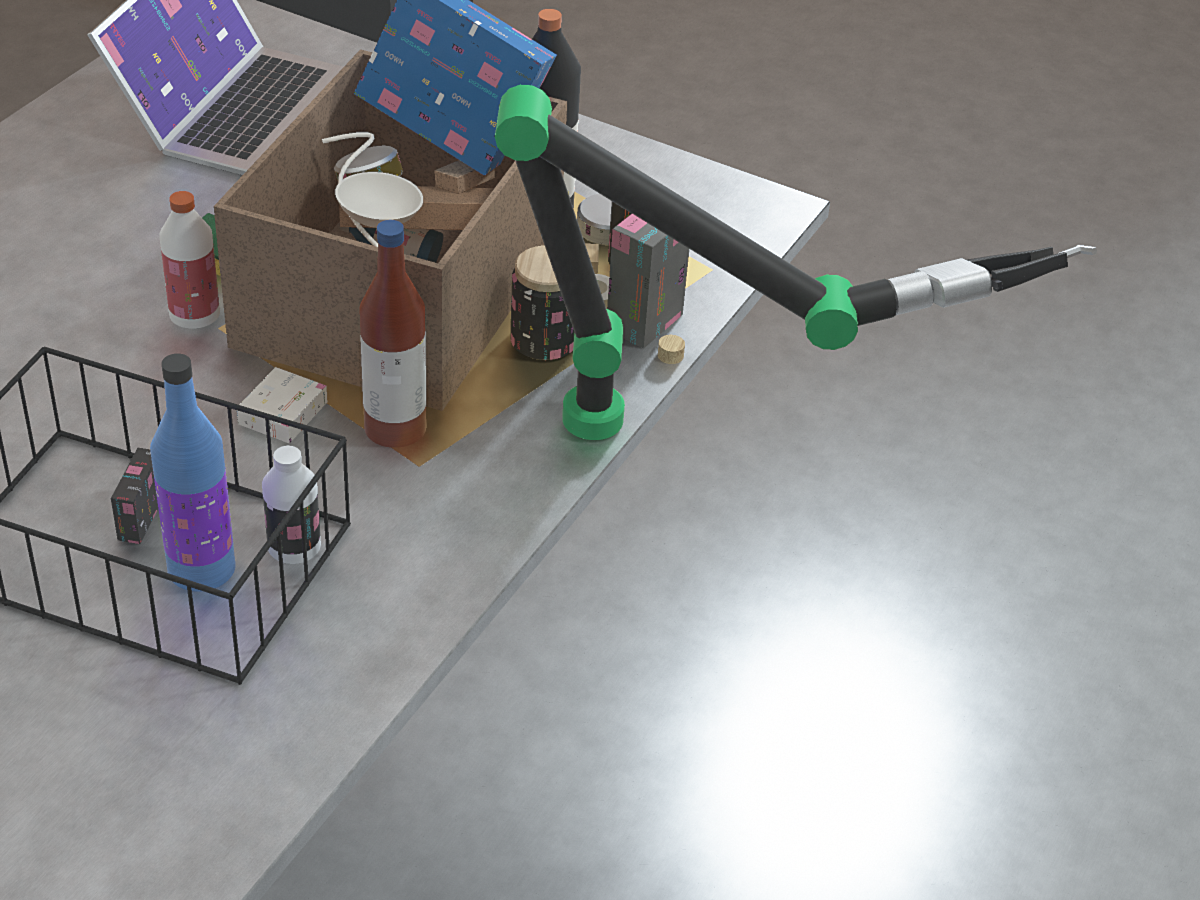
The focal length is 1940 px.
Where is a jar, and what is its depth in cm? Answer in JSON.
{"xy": [538, 309], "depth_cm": 243.1}
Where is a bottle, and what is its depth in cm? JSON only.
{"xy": [393, 347], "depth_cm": 225.0}
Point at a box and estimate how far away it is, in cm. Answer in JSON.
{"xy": [646, 280], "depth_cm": 244.8}
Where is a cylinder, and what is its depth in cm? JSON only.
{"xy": [671, 349], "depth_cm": 249.0}
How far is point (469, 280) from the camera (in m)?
2.369
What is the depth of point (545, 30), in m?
2.527
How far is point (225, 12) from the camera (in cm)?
293.4
